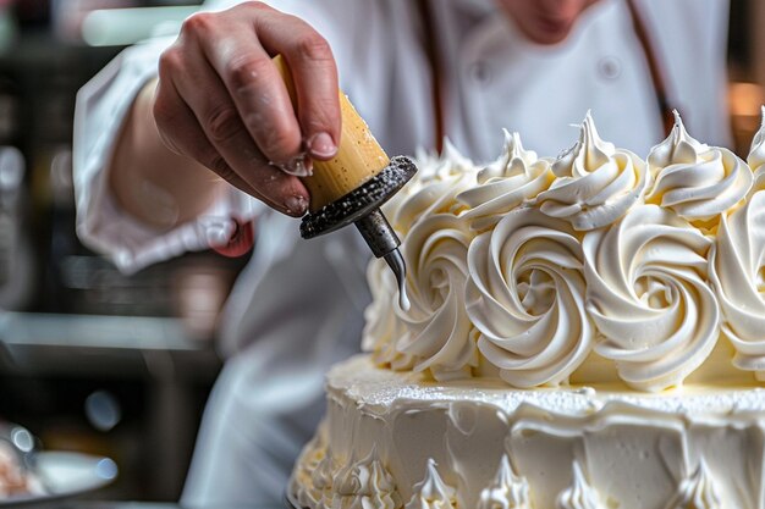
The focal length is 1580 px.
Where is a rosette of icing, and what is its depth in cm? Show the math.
Pixel: (651, 296)
Edges: (637, 208), (664, 386)
Span in pixels = sqrt((664 - 637)^2 + (386 - 208)^2) = 180 px
Real span: about 9.0 cm
Distance = focal length * real span / span in pixels = 1580 * 9.0 / 180 = 79.0 cm
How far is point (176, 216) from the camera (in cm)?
114.7
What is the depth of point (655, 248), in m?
0.79
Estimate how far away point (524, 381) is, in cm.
79.9
